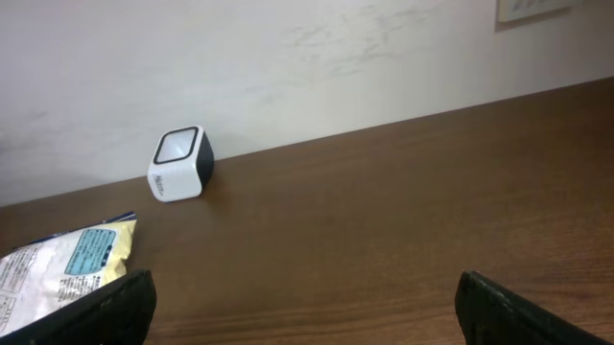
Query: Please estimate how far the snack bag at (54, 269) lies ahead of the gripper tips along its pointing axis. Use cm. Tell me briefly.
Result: Close to 17.9 centimeters.
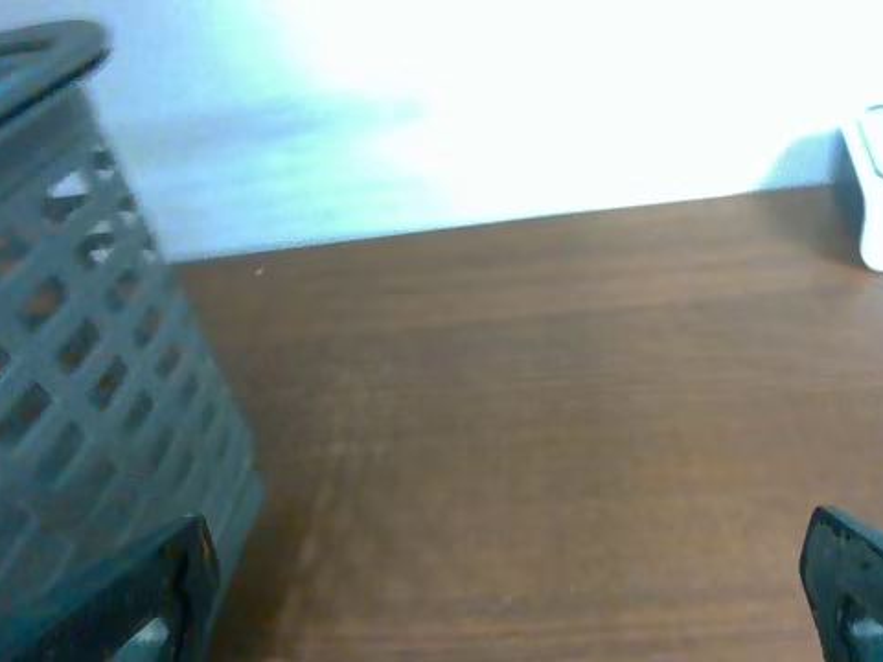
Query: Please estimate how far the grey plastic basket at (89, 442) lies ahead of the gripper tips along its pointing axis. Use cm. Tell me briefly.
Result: Close to 12.5 centimeters.
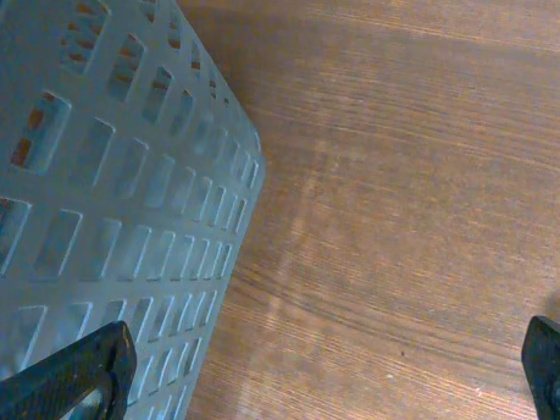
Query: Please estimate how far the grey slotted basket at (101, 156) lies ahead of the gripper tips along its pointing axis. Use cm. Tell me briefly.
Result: Close to 7.7 centimeters.
